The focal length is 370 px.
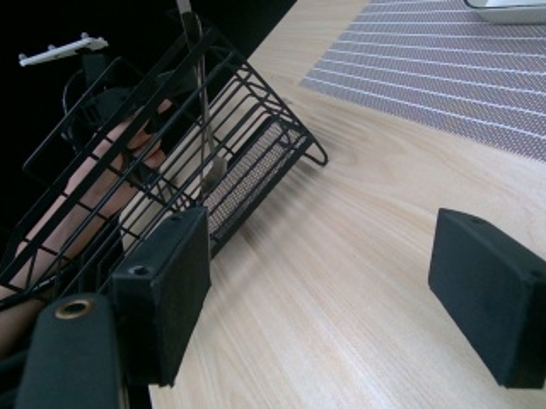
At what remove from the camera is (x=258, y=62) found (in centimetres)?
52.4

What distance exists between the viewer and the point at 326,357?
7.91 inches

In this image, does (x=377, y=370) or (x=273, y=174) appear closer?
(x=377, y=370)

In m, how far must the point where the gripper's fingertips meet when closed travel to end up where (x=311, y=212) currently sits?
0.16

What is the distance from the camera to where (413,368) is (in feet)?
0.55

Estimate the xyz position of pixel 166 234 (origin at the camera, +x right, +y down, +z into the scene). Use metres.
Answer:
(-0.024, 0.007, 0.086)

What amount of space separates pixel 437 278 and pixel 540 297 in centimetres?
3.8

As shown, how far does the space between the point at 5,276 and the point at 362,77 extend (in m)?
0.30

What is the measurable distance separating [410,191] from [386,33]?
0.626 feet

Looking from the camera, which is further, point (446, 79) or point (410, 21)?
point (410, 21)

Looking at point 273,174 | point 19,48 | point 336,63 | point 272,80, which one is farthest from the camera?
point 19,48

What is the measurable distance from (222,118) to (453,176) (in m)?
0.35

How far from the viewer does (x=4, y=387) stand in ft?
0.20

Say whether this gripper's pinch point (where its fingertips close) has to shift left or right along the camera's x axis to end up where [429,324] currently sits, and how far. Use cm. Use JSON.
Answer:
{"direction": "right", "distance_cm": 6.2}

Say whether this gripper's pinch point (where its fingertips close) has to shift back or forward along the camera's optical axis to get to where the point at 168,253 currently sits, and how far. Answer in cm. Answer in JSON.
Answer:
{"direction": "back", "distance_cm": 3.5}

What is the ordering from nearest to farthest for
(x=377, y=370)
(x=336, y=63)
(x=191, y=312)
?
1. (x=191, y=312)
2. (x=377, y=370)
3. (x=336, y=63)

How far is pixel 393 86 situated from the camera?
0.29 meters

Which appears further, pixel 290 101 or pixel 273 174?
pixel 290 101

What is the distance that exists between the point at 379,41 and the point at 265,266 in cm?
23.0

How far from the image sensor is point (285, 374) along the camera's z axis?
0.21m

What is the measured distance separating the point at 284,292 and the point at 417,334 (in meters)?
0.10

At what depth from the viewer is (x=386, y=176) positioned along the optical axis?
0.24 meters

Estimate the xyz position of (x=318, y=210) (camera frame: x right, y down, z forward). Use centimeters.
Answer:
(3.3, 0.4, 27.0)

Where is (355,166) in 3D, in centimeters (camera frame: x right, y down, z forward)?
(6.0, -2.8, 26.8)

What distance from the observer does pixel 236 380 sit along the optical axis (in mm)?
235

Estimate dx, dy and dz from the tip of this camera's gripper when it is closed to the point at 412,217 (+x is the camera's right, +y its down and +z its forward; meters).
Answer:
(0.068, 0.001, 0.099)

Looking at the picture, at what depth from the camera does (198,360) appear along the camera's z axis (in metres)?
0.27
